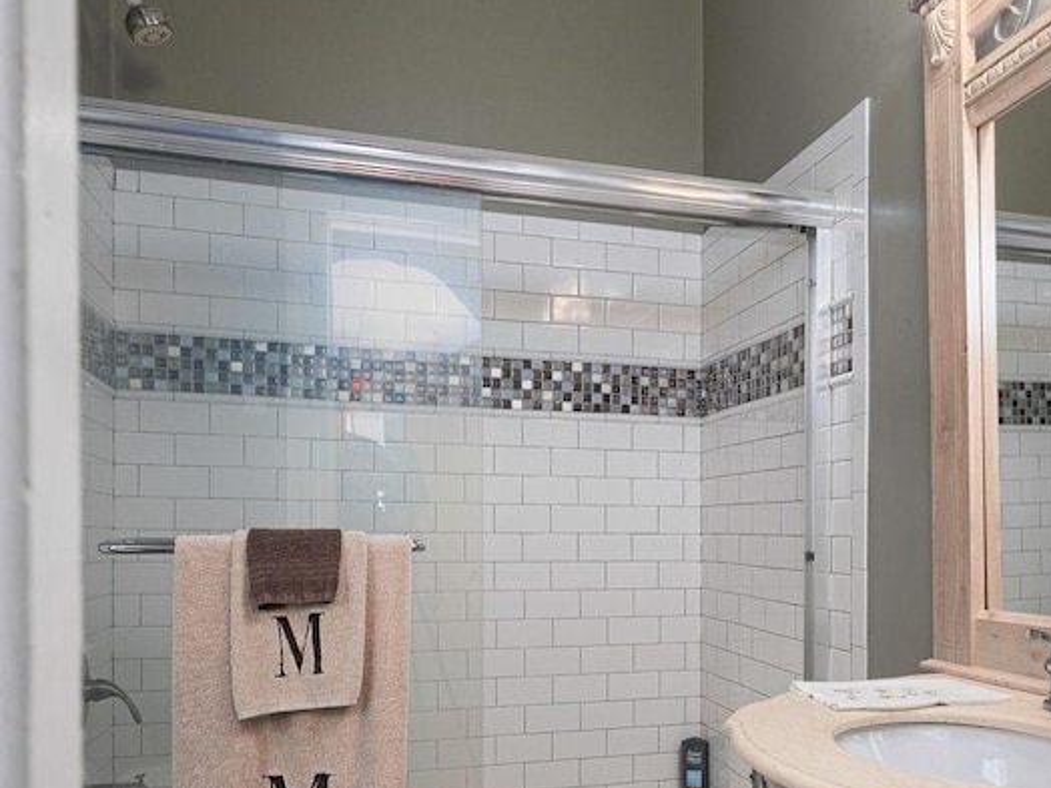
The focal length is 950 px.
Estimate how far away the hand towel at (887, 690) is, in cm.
135.3
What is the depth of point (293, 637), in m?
1.72
